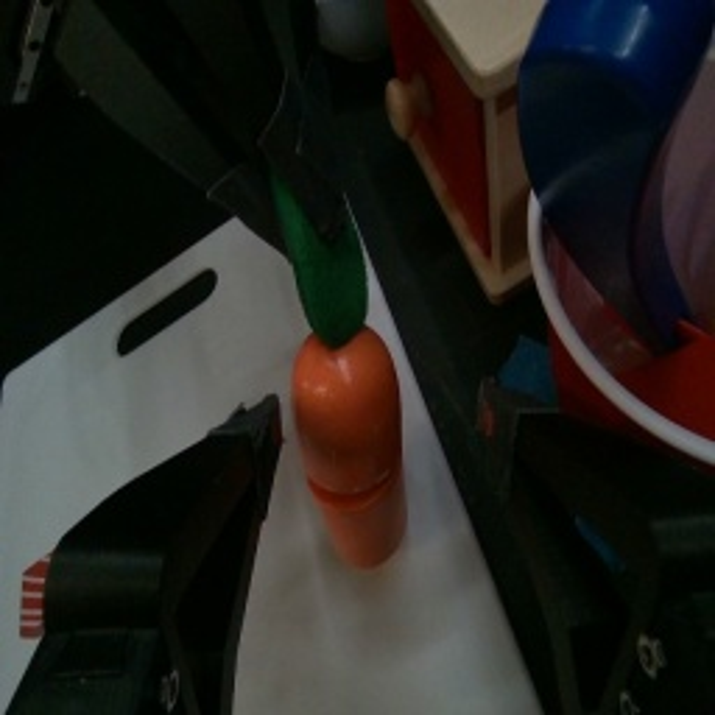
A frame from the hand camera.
The depth of the point at (442,476) is 204 millimeters.
Checking the point at (437,599) against the point at (342,434), the one with less depth is the point at (342,434).
The camera is separated from the point at (378,208) by 280 millimeters.
The z-distance from the camera to the point at (9,283) is 377 millimeters.
From the camera's viewpoint, the closer of the point at (529,691) and the point at (85,294) is the point at (529,691).
